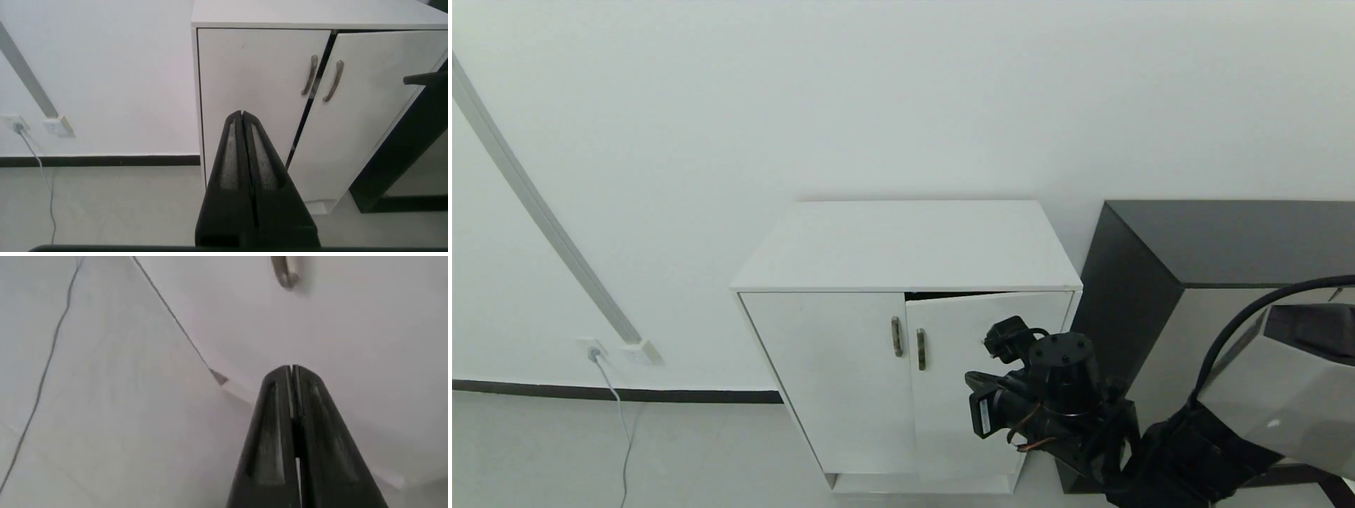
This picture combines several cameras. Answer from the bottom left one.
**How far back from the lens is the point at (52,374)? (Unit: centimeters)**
Around 113.4 cm.

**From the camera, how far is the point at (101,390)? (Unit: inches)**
Around 41.4 in.

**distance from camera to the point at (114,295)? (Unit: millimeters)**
Around 1153 mm.

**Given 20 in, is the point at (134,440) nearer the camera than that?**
Nope.

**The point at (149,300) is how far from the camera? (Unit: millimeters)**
Around 1114 mm.

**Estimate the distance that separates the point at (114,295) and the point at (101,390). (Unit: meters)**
Around 0.318 m.

